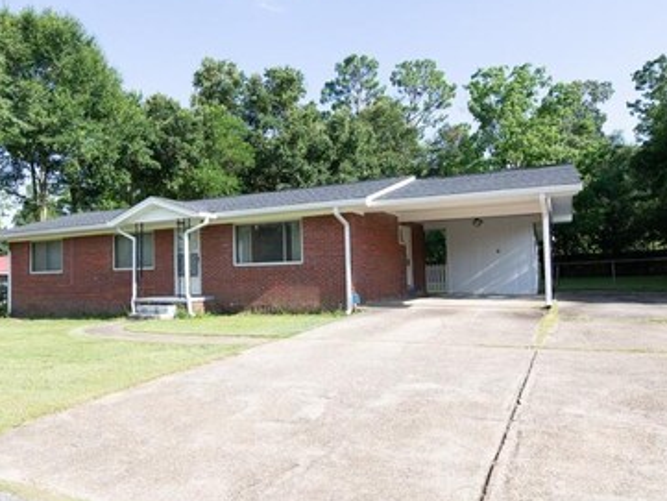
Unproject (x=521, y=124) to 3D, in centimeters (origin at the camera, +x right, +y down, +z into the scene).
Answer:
(1065, -719, 3283)

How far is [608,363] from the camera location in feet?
22.9

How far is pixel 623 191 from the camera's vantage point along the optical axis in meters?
31.5

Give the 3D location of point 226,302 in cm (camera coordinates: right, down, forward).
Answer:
(-300, 143, 1532)

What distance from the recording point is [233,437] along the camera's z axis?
180 inches

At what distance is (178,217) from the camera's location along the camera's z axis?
49.3ft

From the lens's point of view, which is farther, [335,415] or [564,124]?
[564,124]

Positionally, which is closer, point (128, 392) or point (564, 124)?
point (128, 392)

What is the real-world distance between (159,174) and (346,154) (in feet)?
35.3

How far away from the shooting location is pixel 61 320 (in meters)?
16.5

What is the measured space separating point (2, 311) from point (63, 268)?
12.3 ft

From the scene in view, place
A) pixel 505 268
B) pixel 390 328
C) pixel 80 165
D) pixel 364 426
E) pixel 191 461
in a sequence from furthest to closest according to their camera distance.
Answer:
1. pixel 80 165
2. pixel 505 268
3. pixel 390 328
4. pixel 364 426
5. pixel 191 461

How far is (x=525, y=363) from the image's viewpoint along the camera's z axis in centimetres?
711

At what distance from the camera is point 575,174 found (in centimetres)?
1322

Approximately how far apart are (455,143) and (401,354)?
35.3 m

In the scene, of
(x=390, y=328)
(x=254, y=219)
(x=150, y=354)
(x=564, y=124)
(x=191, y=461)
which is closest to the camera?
(x=191, y=461)

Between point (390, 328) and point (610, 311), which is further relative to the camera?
point (610, 311)

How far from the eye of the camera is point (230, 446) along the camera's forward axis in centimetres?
434

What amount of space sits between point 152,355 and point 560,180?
9.39 metres

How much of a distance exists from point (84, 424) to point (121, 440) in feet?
2.30

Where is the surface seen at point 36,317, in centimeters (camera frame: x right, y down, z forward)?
(-1013, 225, 1829)

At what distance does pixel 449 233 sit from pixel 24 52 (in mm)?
24285

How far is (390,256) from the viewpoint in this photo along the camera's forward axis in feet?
54.3
